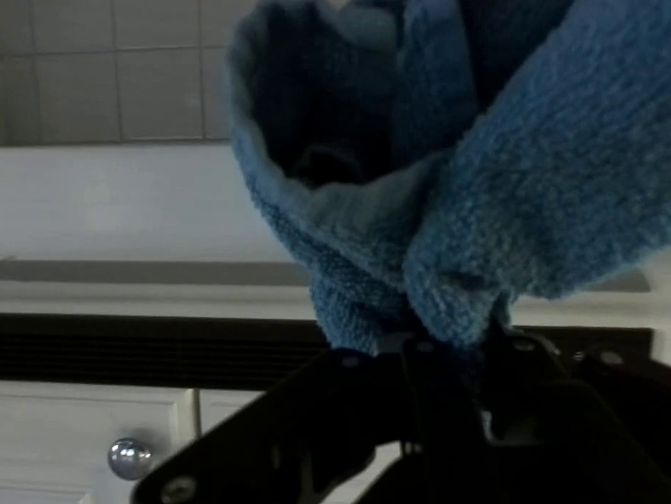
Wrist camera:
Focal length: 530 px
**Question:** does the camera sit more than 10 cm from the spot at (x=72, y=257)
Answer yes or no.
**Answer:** Yes.

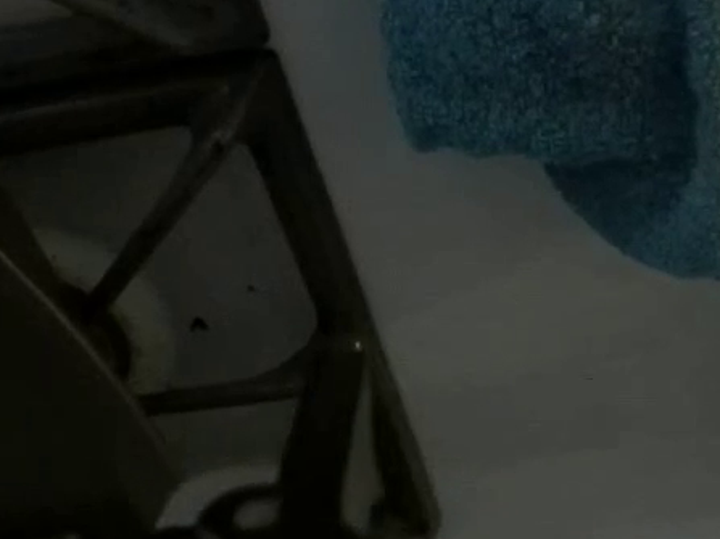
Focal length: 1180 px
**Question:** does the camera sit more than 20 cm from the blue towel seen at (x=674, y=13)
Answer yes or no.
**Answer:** Yes.

